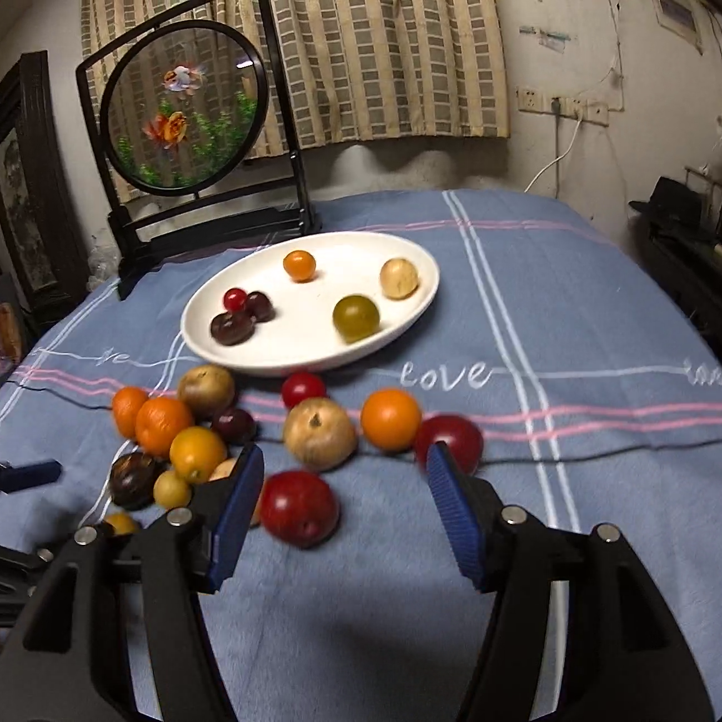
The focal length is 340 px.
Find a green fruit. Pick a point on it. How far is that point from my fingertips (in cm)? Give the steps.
Where the fingertips would meet: pixel (350, 456), depth ~ 12.9 cm
Green fruit: pixel (356, 317), depth ~ 25.8 cm
Ahead = object depth - fingertip depth = 25.8 - 12.9 = 12.9 cm
Right of the fingertips ~ 0.6 cm
Down from the fingertips ~ -7.1 cm
Distance = sqrt(ahead**2 + right**2 + down**2) = sqrt(12.9**2 + 0.6**2 + (-7.1)**2) = 14.7 cm
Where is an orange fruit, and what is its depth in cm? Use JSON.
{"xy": [162, 417], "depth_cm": 20.8}
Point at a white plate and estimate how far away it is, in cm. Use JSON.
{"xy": [301, 337], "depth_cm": 30.1}
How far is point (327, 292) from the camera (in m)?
0.355
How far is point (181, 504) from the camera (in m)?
0.183
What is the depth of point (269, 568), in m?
0.156
